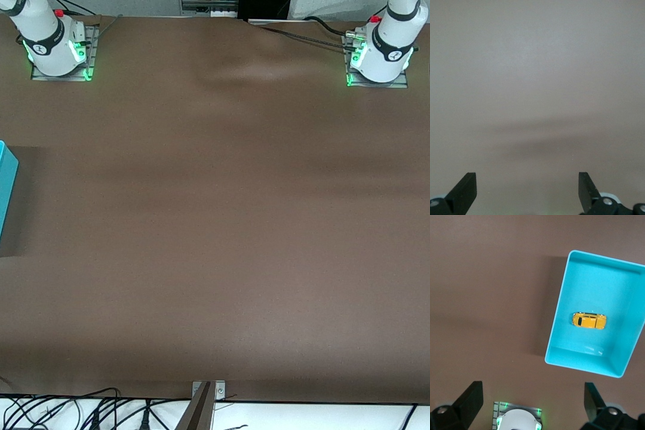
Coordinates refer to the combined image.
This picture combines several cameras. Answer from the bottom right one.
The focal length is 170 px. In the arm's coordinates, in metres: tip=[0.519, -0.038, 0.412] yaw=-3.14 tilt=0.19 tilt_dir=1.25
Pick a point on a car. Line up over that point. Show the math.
Car: at (589, 320)
Going straight down, the gripper lands at: (549, 304)
Error right in the picture ≈ 0.122 m
Error up in the picture ≈ -0.044 m
Picture right, in the arm's axes = (cos(yaw), sin(yaw)) = (cos(-3.14), sin(-3.14)) = (-1.000, -0.002)
Picture up, in the arm's axes = (-sin(yaw), cos(yaw)) = (0.002, -1.000)
Move = error right × picture right + error up × picture up = 0.122 × (-1.000, -0.002) + (-0.044) × (0.002, -1.000) = (-0.122, 0.044) m
New position = tip + move = (0.519, -0.038) + (-0.122, 0.044) = (0.397, 0.006) m
Distance to move = √((-0.122)² + 0.044²) = 0.130 m
Lined up to begin with (within 0.02 m)? 0.130 ≥ 0.02, so no
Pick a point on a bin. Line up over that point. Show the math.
Bin: at (626, 362)
Going straight down, the gripper lands at: (549, 304)
Error right in the picture ≈ 0.225 m
Error up in the picture ≈ -0.150 m
Picture right, in the arm's axes = (cos(yaw), sin(yaw)) = (cos(-3.14), sin(-3.14)) = (-1.000, -0.002)
Picture up, in the arm's axes = (-sin(yaw), cos(yaw)) = (0.002, -1.000)
Move = error right × picture right + error up × picture up = 0.225 × (-1.000, -0.002) + (-0.150) × (0.002, -1.000) = (-0.225, 0.150) m
New position = tip + move = (0.519, -0.038) + (-0.225, 0.150) = (0.294, 0.112) m
Distance to move = √((-0.225)² + 0.150²) = 0.270 m
Lined up to begin with (within 0.02 m)? 0.270 ≥ 0.02, so no
